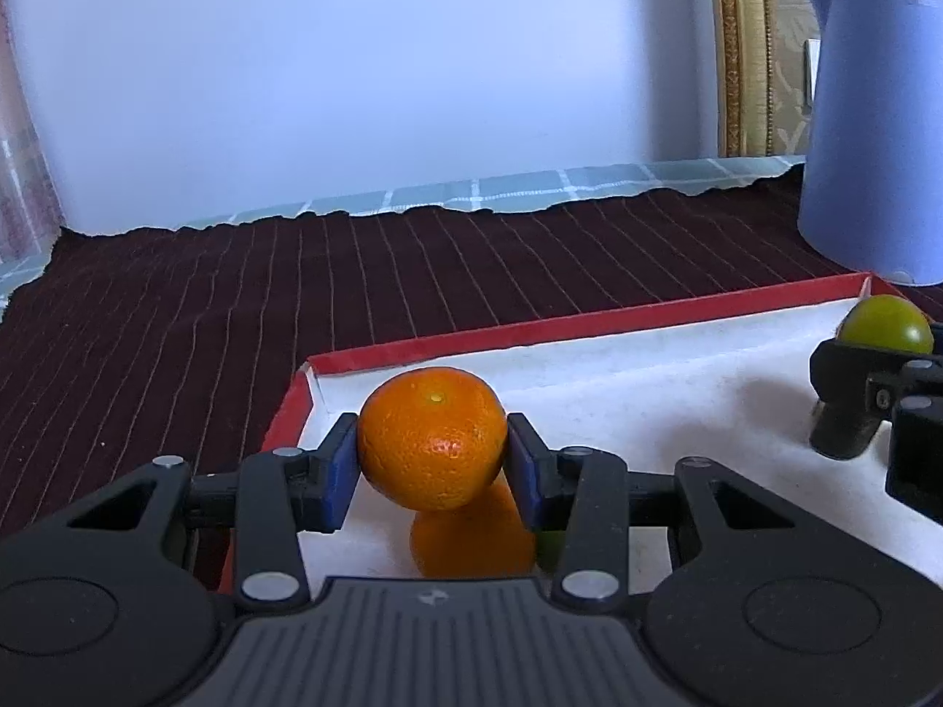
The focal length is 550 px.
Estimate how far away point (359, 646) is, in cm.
5.0
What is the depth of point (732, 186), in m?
0.461
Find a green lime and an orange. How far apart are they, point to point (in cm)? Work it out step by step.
Green lime: at (884, 321), depth ≈ 11.8 cm
Orange: at (431, 429), depth ≈ 12.9 cm
Difference across the image ≈ 13.4 cm
Depth difference = 12.9 − 11.8 = 1.1 cm
Distance = √(difference across the image² + depth difference²) = √(13.4² + 1.1²) = 13.4 cm
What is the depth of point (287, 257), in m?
0.443
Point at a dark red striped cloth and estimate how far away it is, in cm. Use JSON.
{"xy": [147, 344], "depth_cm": 35.0}
